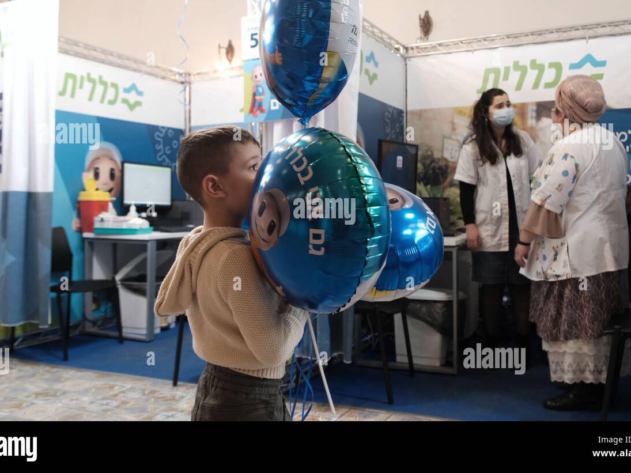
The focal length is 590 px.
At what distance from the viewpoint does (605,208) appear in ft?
8.40

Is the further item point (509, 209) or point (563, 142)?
point (509, 209)

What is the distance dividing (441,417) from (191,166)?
2.03 m

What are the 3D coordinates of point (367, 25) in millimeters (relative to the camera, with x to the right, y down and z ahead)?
(342, -1395, 3874)

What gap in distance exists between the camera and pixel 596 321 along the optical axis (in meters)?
2.56

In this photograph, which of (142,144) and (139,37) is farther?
(139,37)

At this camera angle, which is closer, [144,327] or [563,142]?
[563,142]

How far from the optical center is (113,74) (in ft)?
15.8

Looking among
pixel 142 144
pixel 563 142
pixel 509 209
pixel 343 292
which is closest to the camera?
pixel 343 292

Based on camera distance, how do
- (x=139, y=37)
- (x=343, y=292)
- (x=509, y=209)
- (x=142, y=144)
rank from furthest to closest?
(x=139, y=37) > (x=142, y=144) > (x=509, y=209) > (x=343, y=292)

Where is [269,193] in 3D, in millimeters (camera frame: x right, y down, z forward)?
(-72, -67, 930)

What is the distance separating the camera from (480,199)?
350 cm

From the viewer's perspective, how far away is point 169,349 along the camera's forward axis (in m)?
4.10

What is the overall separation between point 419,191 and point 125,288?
2.34 meters

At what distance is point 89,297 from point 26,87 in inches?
66.6

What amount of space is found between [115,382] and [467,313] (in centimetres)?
231

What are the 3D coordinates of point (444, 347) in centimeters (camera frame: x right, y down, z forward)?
(76, 66, 348)

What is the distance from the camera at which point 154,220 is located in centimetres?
487

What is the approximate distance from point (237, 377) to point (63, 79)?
3.98 metres

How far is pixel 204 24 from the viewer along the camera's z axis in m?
6.94

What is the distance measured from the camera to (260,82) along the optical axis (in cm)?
294

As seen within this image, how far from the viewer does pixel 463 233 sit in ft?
13.1

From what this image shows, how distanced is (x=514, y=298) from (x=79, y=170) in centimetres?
331
